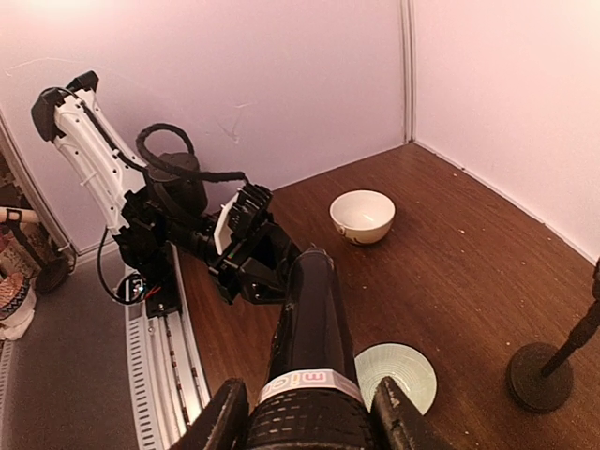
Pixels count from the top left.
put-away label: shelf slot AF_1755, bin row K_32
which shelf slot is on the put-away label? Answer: shelf slot AF_1755
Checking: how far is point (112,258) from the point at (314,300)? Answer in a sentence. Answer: Measured in 3D, the distance from point (112,258) to the point at (314,300) is 69.1 centimetres.
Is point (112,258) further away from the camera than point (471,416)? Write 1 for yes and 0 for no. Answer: 1
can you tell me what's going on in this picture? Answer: a gripper is holding a long, shiny black object over a brown wood-look table with a couple of dishes on it, while a black and white robot arm reaches in from the left.
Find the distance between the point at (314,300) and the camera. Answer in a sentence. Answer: Along the camera's viewing axis, the point at (314,300) is 14.2 centimetres out.
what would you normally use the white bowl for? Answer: it's normally used for holding or serving food.
